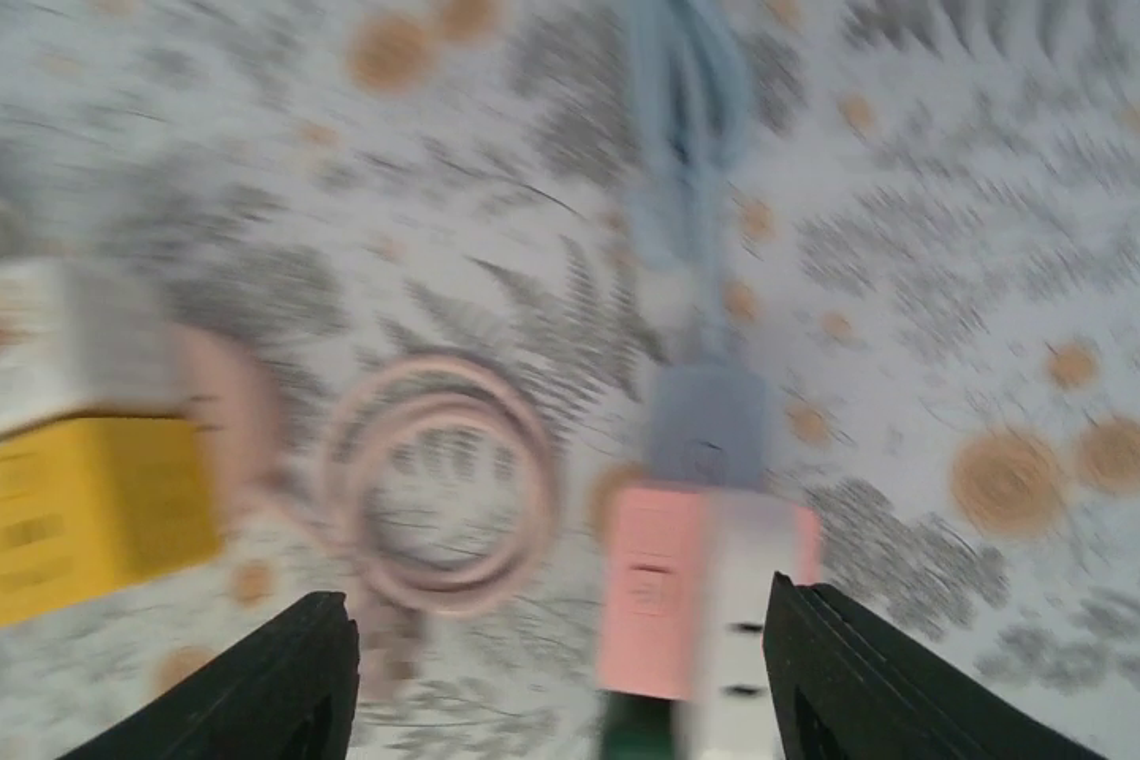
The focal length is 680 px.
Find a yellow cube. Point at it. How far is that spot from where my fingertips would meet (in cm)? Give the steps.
Where the fingertips would meet: pixel (573, 628), depth ~ 9.5 cm
Yellow cube: pixel (79, 499), depth ~ 22.2 cm
Forward = object depth - fingertip depth = 22.2 - 9.5 = 12.7 cm
Right of the fingertips ~ -16.0 cm
Down from the fingertips ~ 0.3 cm
Distance = sqrt(forward**2 + right**2 + down**2) = sqrt(12.7**2 + (-16.0)**2 + 0.3**2) = 20.4 cm
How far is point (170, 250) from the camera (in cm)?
32.5
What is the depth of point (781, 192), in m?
0.29
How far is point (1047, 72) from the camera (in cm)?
27.7
